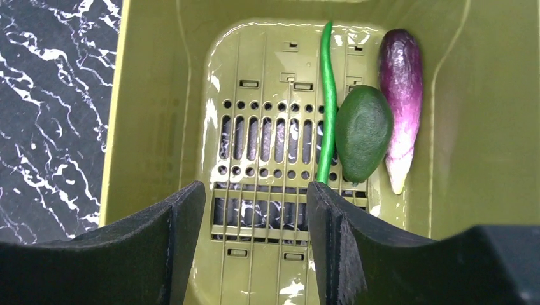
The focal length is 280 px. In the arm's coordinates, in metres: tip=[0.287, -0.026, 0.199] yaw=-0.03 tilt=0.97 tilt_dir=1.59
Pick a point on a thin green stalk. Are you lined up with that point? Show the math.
Thin green stalk: at (326, 73)
Spot straight below the gripper: (270, 182)
Gap right in the picture: about 0.063 m
Gap up in the picture: about 0.120 m
Picture right, in the arm's axes = (cos(yaw), sin(yaw)) = (cos(-0.03), sin(-0.03)) = (1.000, -0.030)
Picture up, in the arm's axes = (-sin(yaw), cos(yaw)) = (0.030, 1.000)
Move = gap right * picture right + gap up * picture up = 0.063 * (1.000, -0.030) + 0.120 * (0.030, 1.000) = (0.067, 0.118) m
New position = tip + move = (0.287, -0.026) + (0.067, 0.118) = (0.354, 0.092) m
Distance to move = sqrt(0.067^2 + 0.118^2) = 0.136 m
Lined up (within 0.02 m)? 0.136 >= 0.02, so no
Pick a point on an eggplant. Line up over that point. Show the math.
Eggplant: at (400, 58)
Spot straight below the gripper: (270, 182)
Gap right in the picture: about 0.133 m
Gap up in the picture: about 0.124 m
Picture right, in the arm's axes = (cos(yaw), sin(yaw)) = (cos(-0.03), sin(-0.03)) = (1.000, -0.030)
Picture up, in the arm's axes = (-sin(yaw), cos(yaw)) = (0.030, 1.000)
Move = gap right * picture right + gap up * picture up = 0.133 * (1.000, -0.030) + 0.124 * (0.030, 1.000) = (0.137, 0.120) m
New position = tip + move = (0.287, -0.026) + (0.137, 0.120) = (0.424, 0.094) m
Distance to move = sqrt(0.137^2 + 0.120^2) = 0.182 m
Already lined up (within 0.02 m)? 0.182 >= 0.02, so no
